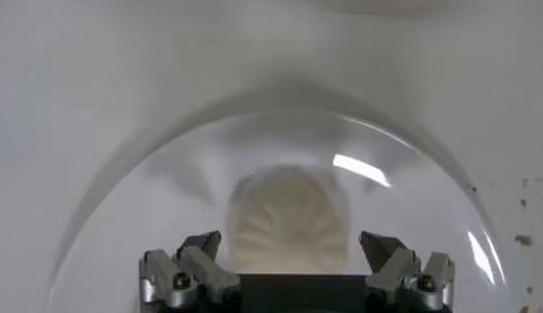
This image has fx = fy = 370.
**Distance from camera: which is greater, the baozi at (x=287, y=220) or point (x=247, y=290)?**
the baozi at (x=287, y=220)

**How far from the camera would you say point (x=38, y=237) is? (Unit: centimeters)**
about 25 centimeters

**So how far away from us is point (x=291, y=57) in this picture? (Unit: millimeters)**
about 278 millimeters

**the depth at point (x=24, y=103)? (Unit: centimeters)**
about 25 centimeters

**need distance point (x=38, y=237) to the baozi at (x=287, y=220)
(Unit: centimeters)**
about 17 centimeters

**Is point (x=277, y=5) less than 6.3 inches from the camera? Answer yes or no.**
no

